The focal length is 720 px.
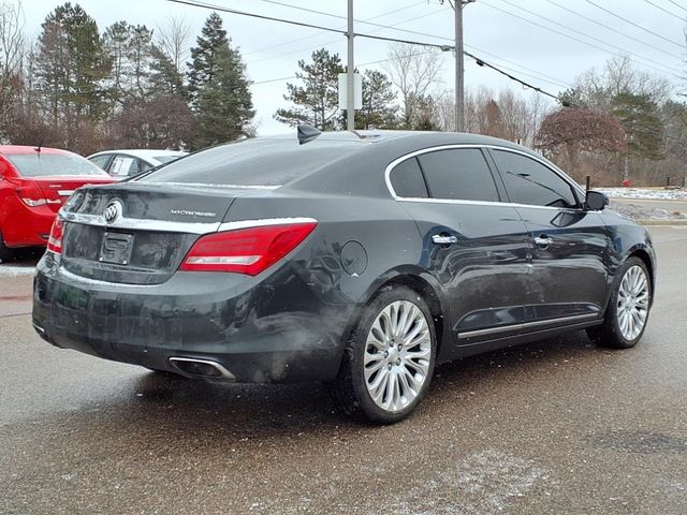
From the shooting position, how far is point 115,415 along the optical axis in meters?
3.78

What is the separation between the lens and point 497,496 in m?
2.86

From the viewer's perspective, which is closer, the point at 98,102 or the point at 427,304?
the point at 427,304

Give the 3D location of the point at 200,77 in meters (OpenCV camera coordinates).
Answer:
(-10.95, -13.74, 55.16)

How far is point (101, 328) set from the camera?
10.8 feet

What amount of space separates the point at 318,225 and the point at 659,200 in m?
33.2

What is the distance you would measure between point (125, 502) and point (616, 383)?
9.97 feet

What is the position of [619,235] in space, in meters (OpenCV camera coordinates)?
(2.00, -0.16, 5.22)

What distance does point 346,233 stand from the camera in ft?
11.2

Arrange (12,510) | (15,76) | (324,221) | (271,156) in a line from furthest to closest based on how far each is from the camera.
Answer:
(15,76), (271,156), (324,221), (12,510)

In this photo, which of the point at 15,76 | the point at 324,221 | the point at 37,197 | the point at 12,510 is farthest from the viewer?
the point at 15,76

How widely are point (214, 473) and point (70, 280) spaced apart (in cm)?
122

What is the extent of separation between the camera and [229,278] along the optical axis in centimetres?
316

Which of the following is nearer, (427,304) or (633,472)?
(633,472)

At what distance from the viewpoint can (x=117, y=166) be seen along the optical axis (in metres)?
12.4

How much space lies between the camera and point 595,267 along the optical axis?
4.96 metres

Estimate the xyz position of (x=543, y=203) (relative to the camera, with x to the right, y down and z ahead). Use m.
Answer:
(1.32, -0.36, 4.75)

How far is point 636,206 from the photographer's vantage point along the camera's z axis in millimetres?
22500

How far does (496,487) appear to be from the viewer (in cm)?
294

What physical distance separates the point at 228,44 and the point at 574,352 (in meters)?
54.0

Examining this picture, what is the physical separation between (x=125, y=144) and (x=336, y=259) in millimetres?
42522

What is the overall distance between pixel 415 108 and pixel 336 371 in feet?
183

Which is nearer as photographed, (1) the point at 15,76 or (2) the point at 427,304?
(2) the point at 427,304
